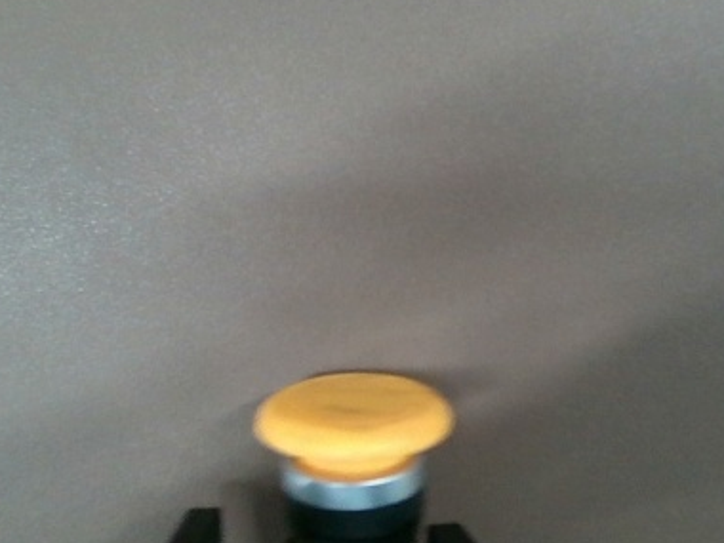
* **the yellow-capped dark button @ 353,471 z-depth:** 14.6cm
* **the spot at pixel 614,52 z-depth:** 15.9cm
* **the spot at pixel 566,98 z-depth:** 16.0cm
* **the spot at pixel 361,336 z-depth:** 16.6cm
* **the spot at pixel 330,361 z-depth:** 16.7cm
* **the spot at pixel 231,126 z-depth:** 16.2cm
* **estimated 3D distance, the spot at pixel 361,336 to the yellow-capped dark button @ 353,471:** 3.2cm
